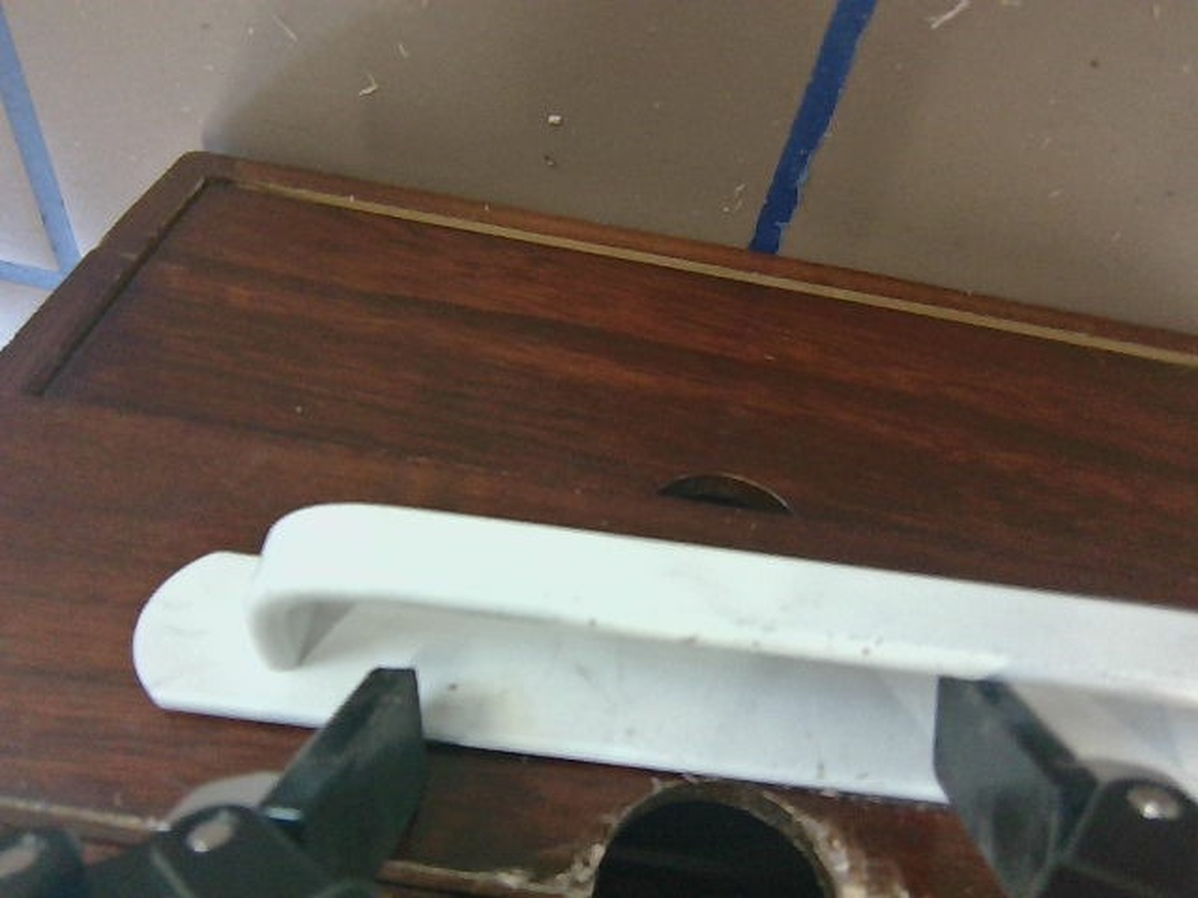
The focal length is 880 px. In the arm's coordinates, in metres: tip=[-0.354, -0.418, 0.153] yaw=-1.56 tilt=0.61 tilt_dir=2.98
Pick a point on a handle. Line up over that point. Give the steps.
Handle: pixel (657, 618)
Spot straight below the gripper: (676, 659)
Offset right in the image ≈ -0.003 m
Offset up in the image ≈ 0.030 m
Image right, in the arm's axes = (cos(yaw), sin(yaw)) = (cos(-1.56), sin(-1.56)) = (0.011, -1.000)
Image up, in the arm's axes = (-sin(yaw), cos(yaw)) = (1.000, 0.011)
Move = offset right * image right + offset up * image up = -0.003 * (0.011, -1.000) + 0.030 * (1.000, 0.011) = (0.030, 0.003) m
Target = tip + move = (-0.354, -0.418) + (0.030, 0.003) = (-0.324, -0.415) m
Length of the move = sqrt(0.030^2 + 0.003^2) = 0.030 m
Lined up already (within 0.02 m)? 0.030 >= 0.02, so no
